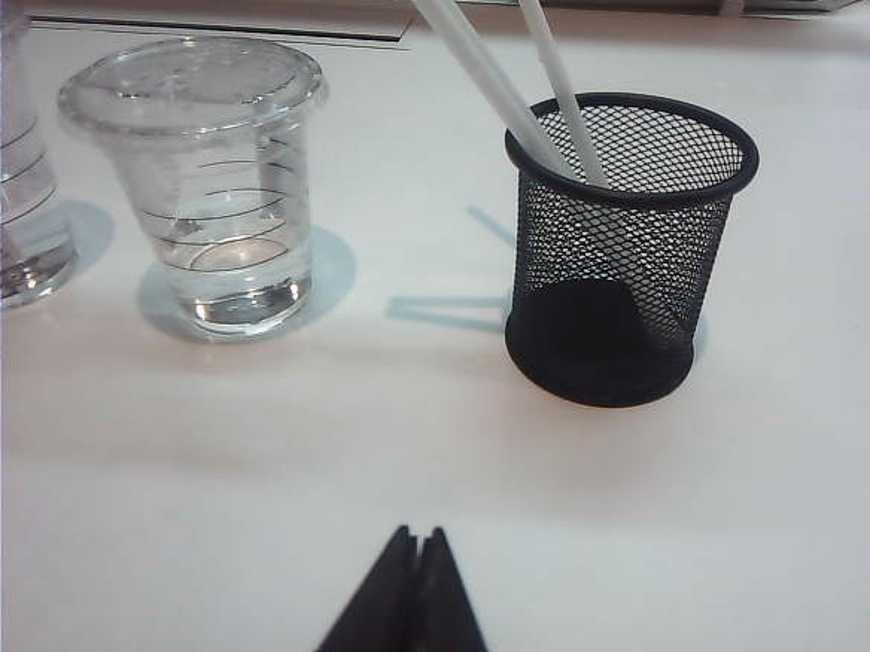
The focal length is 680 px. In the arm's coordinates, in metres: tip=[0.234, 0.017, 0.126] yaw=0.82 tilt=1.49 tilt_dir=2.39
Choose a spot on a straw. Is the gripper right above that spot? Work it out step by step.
Straw: at (461, 49)
Going straight down, the gripper lands: below the picture
Gap right in the picture ≈ -0.003 m
Gap up in the picture ≈ 0.168 m
Picture right, in the arm's axes = (cos(yaw), sin(yaw)) = (cos(0.82), sin(0.82)) = (0.682, 0.731)
Picture up, in the arm's axes = (-sin(yaw), cos(yaw)) = (-0.731, 0.682)
Move = gap right × picture right + gap up × picture up = -0.003 × (0.682, 0.731) + 0.168 × (-0.731, 0.682) = (-0.125, 0.112) m
Goal = tip + move = (0.234, 0.017) + (-0.125, 0.112) = (0.109, 0.129) m
Distance to move = √((-0.125)² + 0.112²) = 0.168 m
Lined up (within 0.02 m)? 0.168 ≥ 0.02, so no
